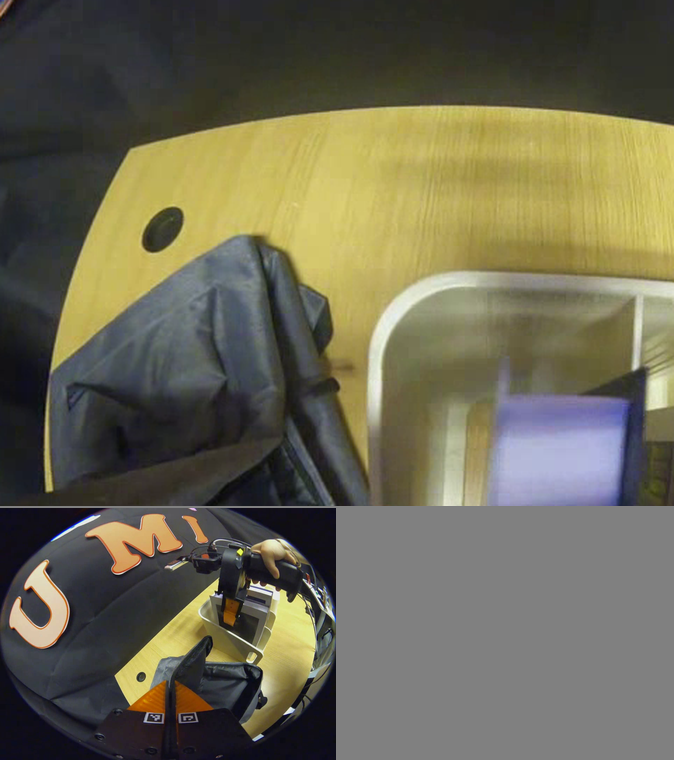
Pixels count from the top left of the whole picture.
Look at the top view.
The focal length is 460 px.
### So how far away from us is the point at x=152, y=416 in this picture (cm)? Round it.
about 32 cm

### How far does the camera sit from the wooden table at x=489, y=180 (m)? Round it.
about 0.37 m

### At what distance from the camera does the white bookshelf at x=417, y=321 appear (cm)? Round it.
about 15 cm

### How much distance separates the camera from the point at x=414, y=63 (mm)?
about 355 mm

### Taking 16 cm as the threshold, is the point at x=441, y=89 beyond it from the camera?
yes

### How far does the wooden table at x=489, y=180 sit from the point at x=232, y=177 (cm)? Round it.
about 26 cm

